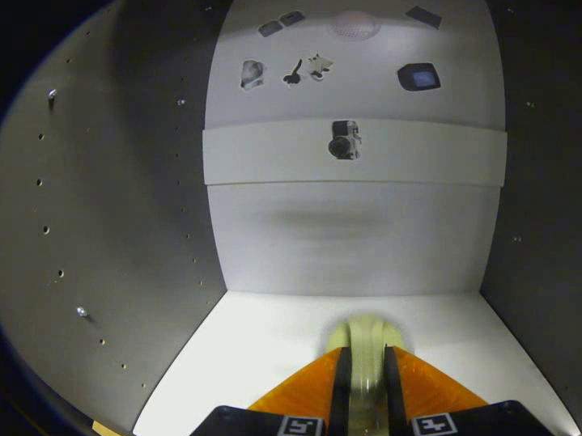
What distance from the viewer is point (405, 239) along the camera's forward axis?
0.274m

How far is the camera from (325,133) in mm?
260

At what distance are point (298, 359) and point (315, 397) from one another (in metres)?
0.135

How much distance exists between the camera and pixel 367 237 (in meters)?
0.282

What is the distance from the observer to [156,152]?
0.716 ft

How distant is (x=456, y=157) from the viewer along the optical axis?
23.4 centimetres

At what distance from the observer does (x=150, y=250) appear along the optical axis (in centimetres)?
21.4

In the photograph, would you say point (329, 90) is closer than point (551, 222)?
No

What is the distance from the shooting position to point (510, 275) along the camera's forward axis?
203mm

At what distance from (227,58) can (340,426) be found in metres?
0.372

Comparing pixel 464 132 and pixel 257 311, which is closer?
pixel 464 132

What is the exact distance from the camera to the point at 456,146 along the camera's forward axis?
0.756 feet

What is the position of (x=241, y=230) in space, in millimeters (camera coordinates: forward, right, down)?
(313, -59, 15)

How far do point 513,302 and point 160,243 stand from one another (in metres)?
0.359

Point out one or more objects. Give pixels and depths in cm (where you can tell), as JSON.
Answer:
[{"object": "white cabinet floor", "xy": [231, 354], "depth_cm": 21.7}, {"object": "lit back panel", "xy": [354, 248], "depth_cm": 29.0}, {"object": "open cabinet", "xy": [111, 257]}]

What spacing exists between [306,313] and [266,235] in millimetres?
110

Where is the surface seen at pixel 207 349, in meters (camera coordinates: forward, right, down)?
(0.225, -0.093, 0.142)

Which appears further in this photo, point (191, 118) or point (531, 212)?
point (191, 118)
